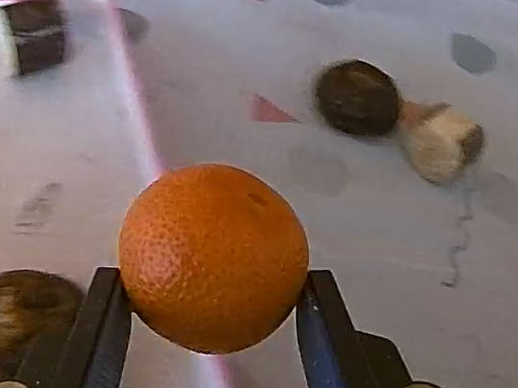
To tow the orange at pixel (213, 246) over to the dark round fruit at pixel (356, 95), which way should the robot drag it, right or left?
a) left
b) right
b
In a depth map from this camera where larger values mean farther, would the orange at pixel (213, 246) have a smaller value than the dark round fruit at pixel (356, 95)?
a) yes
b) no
a
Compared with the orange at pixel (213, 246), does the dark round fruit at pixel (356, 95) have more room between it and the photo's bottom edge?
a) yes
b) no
a
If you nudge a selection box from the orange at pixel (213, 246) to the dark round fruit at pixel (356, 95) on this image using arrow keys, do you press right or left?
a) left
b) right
b
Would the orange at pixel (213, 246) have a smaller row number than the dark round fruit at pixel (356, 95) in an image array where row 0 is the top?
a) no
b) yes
a
